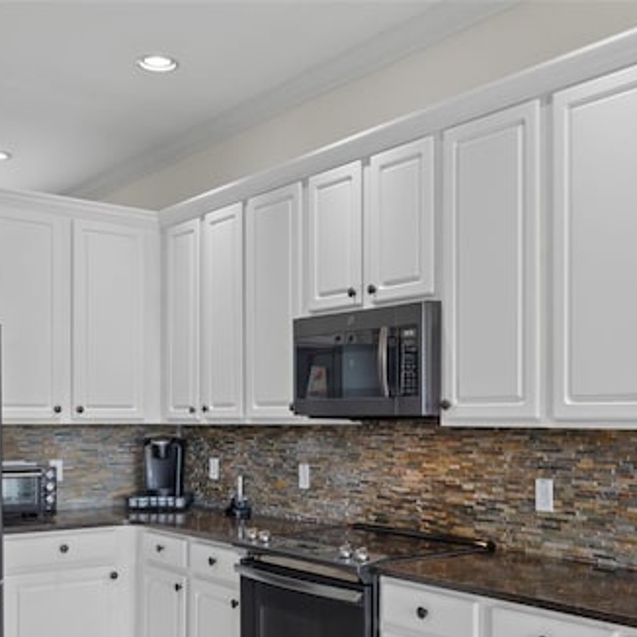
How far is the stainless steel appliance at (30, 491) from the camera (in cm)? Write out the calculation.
Edge pixels: (1, 488), (57, 488)
Actual size ≈ 27.9 cm
Size in pixels = 57 − 1 = 56 px
Focal length ≈ 860 px
Distance = focal length × actual size ÷ size in pixels = 860 × 27.9 ÷ 56 = 428.5 cm
